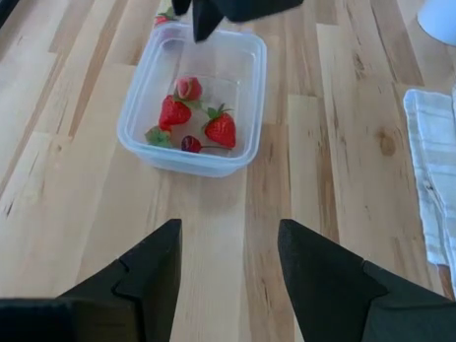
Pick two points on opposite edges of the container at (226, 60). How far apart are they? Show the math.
Actual size ≈ 13.1 cm
Edges: (129, 89), (262, 110)
Size in the image = √((262 − 129)² + (110 − 89)²) = 135 px
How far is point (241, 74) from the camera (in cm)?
37.5
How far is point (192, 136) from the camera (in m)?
0.321
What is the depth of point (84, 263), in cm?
26.1
